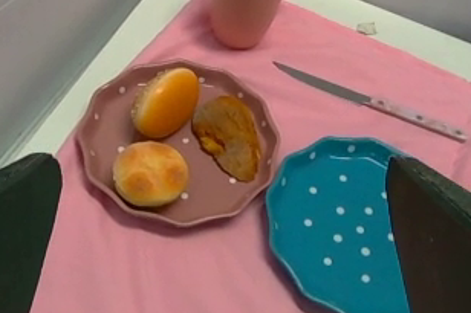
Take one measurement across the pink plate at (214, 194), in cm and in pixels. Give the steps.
Physical size ≈ 19.1 cm
Edge pixels: (83, 118), (273, 166)
Apparent size = √((273 - 83)² + (166 - 118)²) = 196 px
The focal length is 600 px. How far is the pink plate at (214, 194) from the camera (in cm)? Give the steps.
Depth = focal length · physical size / apparent size = 600 · 19.1 / 196 = 58.5 cm
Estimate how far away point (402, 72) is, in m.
0.726
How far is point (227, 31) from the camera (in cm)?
68.3
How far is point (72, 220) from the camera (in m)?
0.531
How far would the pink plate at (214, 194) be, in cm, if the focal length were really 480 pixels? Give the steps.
Depth = focal length · physical size / apparent size = 480 · 19.1 / 196 = 46.8 cm
